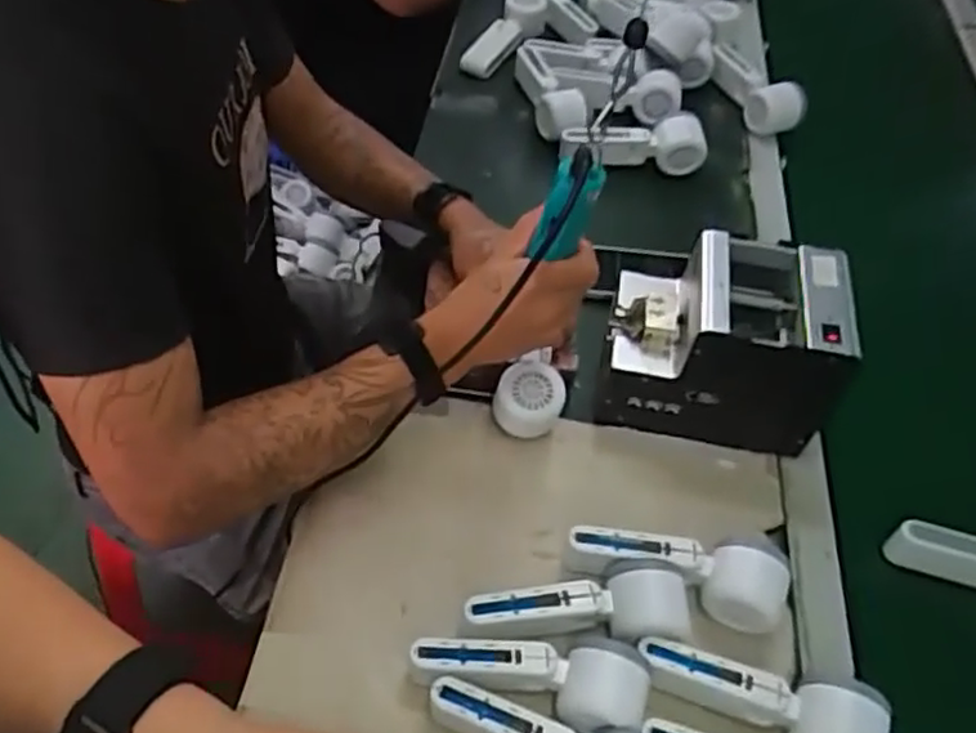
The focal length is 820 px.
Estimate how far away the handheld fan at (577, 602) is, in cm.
62.6
